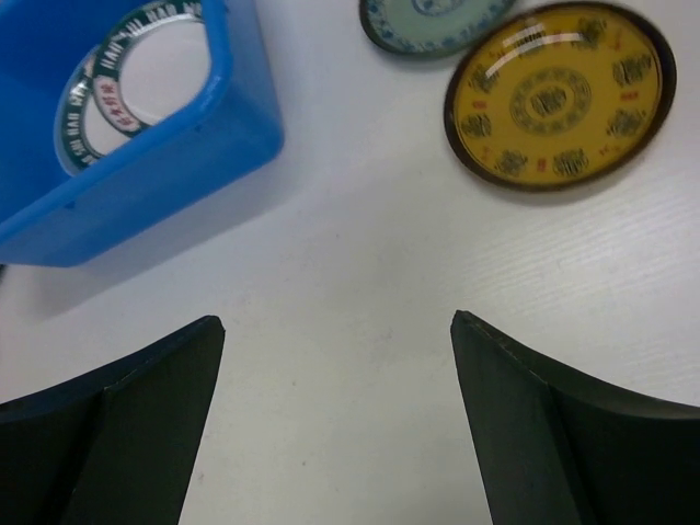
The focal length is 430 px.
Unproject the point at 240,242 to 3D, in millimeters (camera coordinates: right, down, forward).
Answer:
(-106, -19, 420)

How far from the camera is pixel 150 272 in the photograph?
1.528 feet

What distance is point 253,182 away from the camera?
1.406 ft

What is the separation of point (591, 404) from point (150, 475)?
90 millimetres

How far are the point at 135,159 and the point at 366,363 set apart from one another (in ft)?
0.766

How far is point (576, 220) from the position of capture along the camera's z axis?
11.59 inches

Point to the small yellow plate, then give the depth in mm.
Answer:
[560, 93], 315 mm

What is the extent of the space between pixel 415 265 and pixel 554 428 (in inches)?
10.51

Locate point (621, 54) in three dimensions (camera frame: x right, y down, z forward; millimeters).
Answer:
(191, -146, 301)

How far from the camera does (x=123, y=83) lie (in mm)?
455

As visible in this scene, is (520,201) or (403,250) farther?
(403,250)

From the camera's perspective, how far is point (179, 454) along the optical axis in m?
0.110

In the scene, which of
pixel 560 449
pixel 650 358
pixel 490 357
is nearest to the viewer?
pixel 560 449

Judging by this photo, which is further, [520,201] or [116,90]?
[116,90]

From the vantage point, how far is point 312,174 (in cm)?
40.0

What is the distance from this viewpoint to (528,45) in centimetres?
33.1

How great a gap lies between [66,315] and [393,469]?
0.433 metres

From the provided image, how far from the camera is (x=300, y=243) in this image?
1.274 ft
